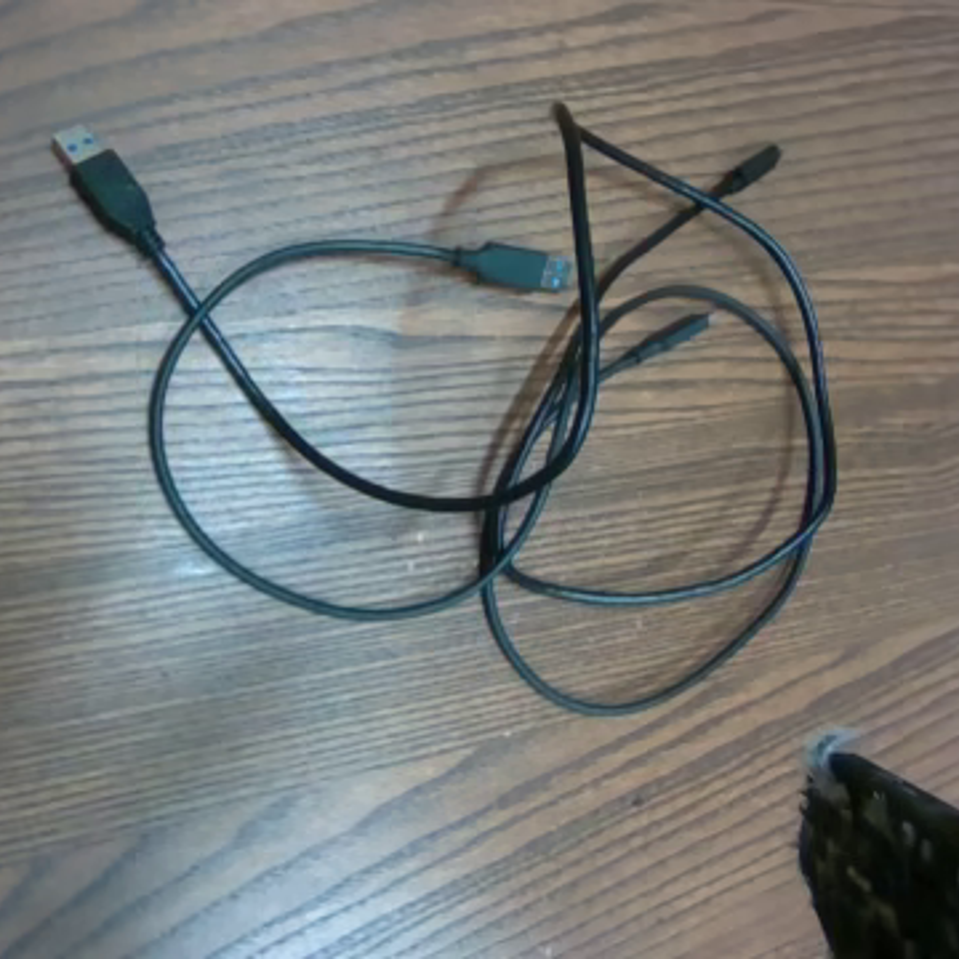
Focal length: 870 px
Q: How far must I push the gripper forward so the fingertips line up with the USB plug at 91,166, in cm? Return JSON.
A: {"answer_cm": 22}
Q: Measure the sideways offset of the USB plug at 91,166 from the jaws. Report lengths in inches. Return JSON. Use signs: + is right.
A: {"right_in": -4}
